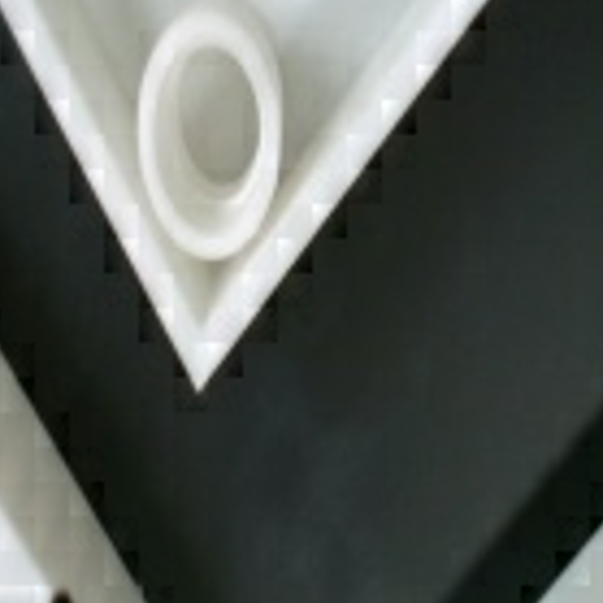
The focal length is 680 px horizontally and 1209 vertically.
How far is the surface at (435, 167) from me, looking through this camera (centimetres)? Number only.
18.8
Can you tell how far the surface at (2, 553) is from the camera (centimetres)? Number only.
17.7
From where this photo was taken, how far away is the surface at (444, 544) (centimetres)? Number only.
20.7
